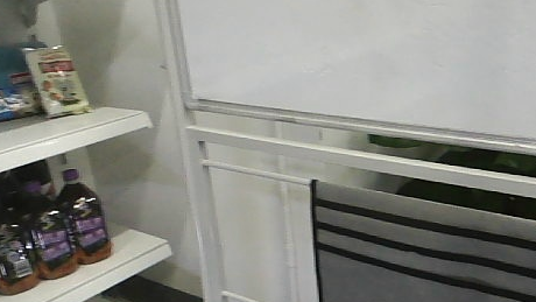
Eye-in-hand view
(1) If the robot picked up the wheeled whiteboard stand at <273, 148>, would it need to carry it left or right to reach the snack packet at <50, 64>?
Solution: left
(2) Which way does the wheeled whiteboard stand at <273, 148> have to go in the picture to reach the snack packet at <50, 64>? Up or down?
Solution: up
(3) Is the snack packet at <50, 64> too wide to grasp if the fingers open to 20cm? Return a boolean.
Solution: false
